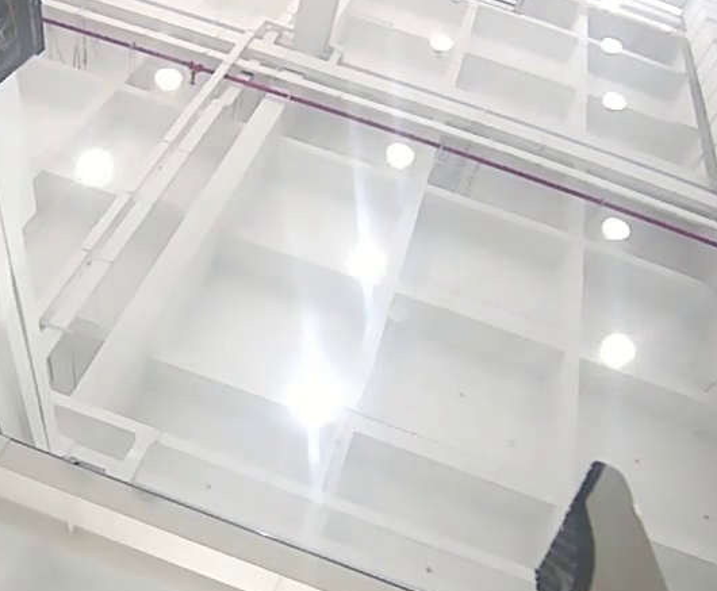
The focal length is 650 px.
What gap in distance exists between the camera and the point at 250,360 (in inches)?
132.78

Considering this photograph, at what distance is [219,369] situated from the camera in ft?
10.88

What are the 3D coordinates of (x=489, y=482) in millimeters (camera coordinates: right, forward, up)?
(632, 3121, -887)

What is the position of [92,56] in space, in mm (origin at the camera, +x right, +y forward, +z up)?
(-1845, 4638, 1671)

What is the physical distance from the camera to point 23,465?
7.774ft

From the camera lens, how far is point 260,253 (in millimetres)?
3909

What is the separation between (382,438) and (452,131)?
2547mm

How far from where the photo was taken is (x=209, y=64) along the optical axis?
4595mm

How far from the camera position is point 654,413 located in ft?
12.53

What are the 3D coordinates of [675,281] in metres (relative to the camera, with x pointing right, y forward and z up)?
(2.070, 4.678, 0.066)

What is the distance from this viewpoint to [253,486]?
270.6 cm

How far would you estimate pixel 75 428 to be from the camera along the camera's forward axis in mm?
2593

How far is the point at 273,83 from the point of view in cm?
472.6
